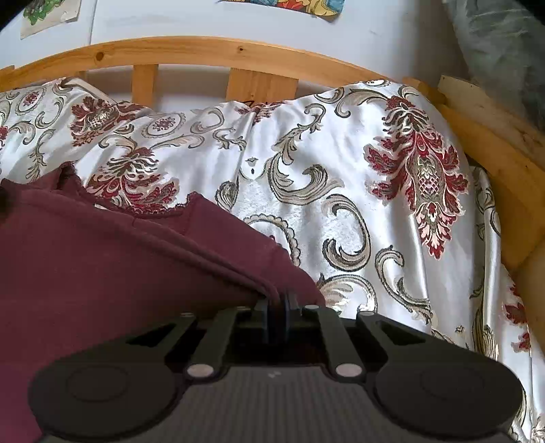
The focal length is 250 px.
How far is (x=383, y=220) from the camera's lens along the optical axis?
0.212 meters

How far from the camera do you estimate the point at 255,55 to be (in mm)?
341

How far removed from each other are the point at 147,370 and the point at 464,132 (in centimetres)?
45.1

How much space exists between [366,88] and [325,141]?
116 millimetres

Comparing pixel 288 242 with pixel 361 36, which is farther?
pixel 361 36

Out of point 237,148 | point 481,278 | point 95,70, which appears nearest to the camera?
point 481,278

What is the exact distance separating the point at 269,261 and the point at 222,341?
11.2 centimetres

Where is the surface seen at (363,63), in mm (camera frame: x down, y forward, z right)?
(-345, 397, 177)

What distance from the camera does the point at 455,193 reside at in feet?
0.774

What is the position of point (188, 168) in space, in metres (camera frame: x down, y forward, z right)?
(-0.074, 0.256, -0.094)

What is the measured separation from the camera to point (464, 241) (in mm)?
219

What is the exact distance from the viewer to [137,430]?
3.2 centimetres

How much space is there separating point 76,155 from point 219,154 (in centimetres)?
24.0

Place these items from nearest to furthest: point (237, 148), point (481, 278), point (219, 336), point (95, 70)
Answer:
point (219, 336) < point (481, 278) < point (237, 148) < point (95, 70)

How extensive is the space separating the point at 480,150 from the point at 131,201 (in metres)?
0.449

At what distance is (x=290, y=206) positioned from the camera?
235mm

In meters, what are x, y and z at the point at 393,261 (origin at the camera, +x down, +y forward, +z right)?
(0.021, 0.195, 0.098)

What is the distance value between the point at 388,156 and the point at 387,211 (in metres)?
0.067

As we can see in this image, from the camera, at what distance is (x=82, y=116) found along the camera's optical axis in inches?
12.73

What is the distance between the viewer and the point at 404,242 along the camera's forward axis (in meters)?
0.195

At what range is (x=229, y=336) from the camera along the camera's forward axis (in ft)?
0.232

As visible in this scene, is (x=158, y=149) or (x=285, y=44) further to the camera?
(x=285, y=44)

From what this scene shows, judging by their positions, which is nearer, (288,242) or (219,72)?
(288,242)
